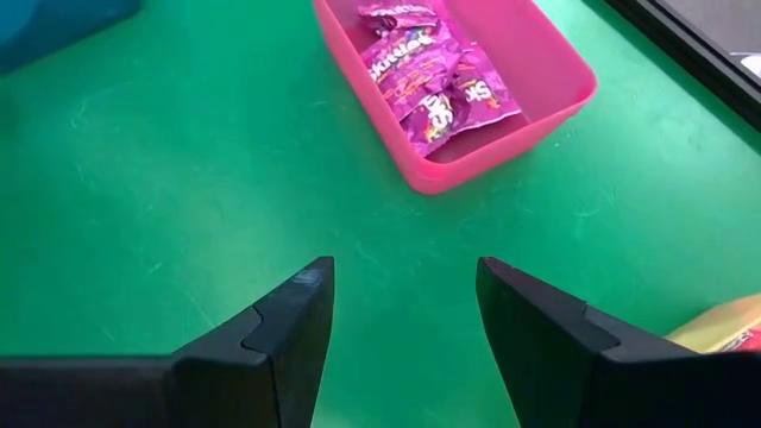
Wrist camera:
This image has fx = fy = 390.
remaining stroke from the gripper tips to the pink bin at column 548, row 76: 7.1 inches
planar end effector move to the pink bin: right 4.1 inches, then up 2.0 inches
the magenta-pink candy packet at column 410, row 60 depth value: 10.8 inches
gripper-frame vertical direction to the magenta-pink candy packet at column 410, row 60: up
